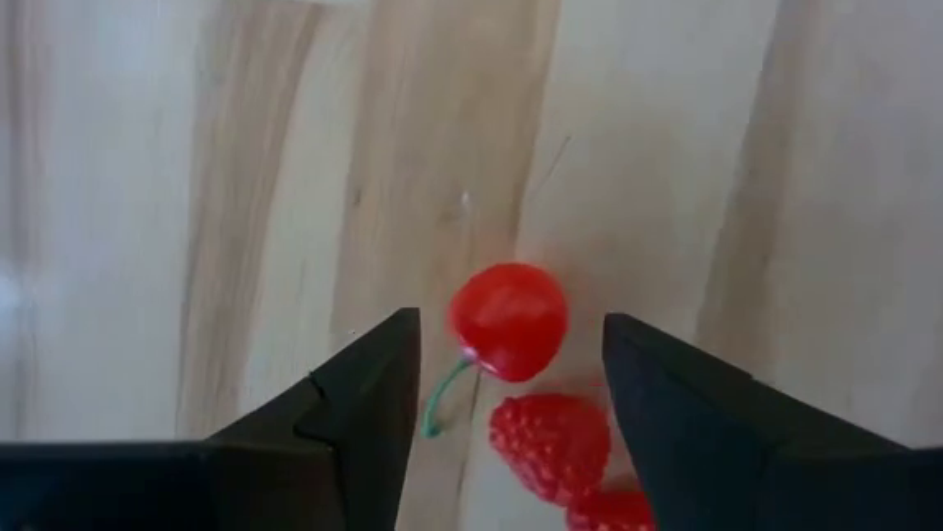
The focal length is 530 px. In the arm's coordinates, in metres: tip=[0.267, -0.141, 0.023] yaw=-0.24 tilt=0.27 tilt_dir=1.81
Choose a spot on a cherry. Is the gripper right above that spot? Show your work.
Cherry: at (510, 318)
Spot straight below the gripper: (514, 330)
Gap right in the picture ≈ -0.001 m
Gap up in the picture ≈ 0.002 m
Picture right, in the arm's axes = (cos(yaw), sin(yaw)) = (cos(-0.24), sin(-0.24)) = (0.971, -0.238)
Picture up, in the arm's axes = (-sin(yaw), cos(yaw)) = (0.238, 0.971)
Move = gap right · picture right + gap up · picture up = -0.001 · (0.971, -0.238) + 0.002 · (0.238, 0.971) = (0.000, 0.002) m
Goal = tip + move = (0.267, -0.141) + (0.000, 0.002) = (0.267, -0.139) m
Length of the move = √(0.000² + 0.002²) = 0.002 m
Lined up (within 0.02 m)? 0.002 < 0.02, so yes
